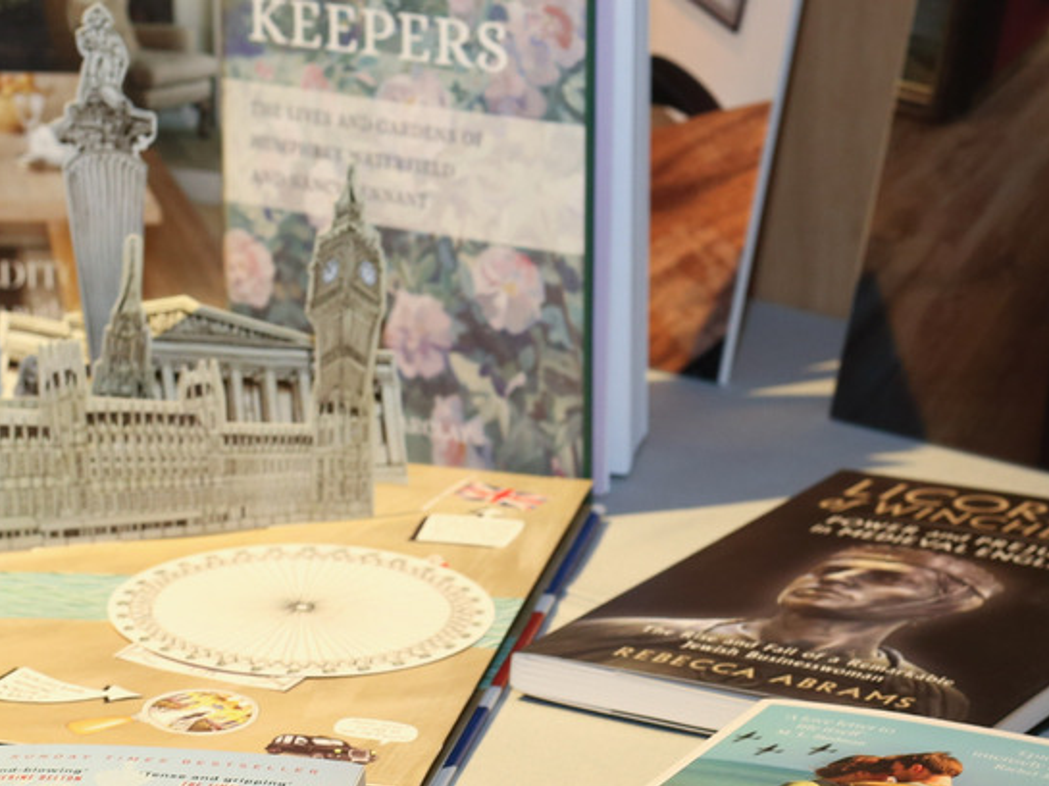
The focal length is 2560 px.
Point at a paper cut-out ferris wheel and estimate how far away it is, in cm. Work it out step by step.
Pixel: (303, 609)
Endpoints: (110, 609), (491, 613)
Size in pixels = √((491 - 110)² + (613 - 609)²) = 381 px
Real size ≈ 13.6 cm
Depth = focal length · real size / size in pixels = 2560 · 13.6 / 381 = 91.4 cm
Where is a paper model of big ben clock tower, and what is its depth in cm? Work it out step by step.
Pixel: (345, 330)
Endpoints: (345, 469), (349, 172)
Size in pixels = √((349 - 345)² + (469 - 172)²) = 297 px
Real size ≈ 11.6 cm
Depth = focal length · real size / size in pixels = 2560 · 11.6 / 297 = 100.0 cm
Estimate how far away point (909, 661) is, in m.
0.853
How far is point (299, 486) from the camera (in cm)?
100.0
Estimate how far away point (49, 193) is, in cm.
102.8
